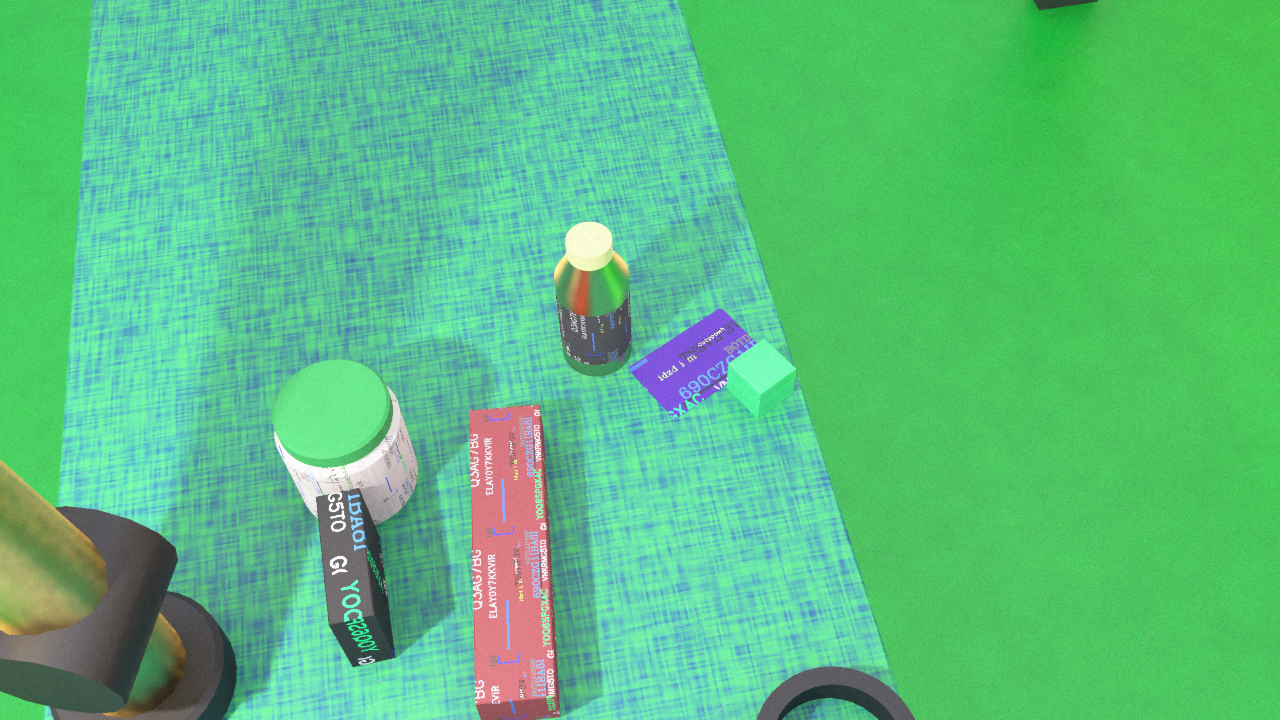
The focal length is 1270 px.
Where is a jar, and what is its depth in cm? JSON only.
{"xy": [345, 436], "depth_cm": 76.4}
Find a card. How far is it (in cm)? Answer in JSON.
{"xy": [692, 363], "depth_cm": 90.3}
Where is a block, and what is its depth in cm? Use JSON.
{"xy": [761, 378], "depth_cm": 85.7}
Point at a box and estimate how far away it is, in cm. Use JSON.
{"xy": [512, 567], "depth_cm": 77.7}
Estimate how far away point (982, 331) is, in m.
1.735
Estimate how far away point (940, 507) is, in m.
1.587
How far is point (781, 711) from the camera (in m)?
0.739
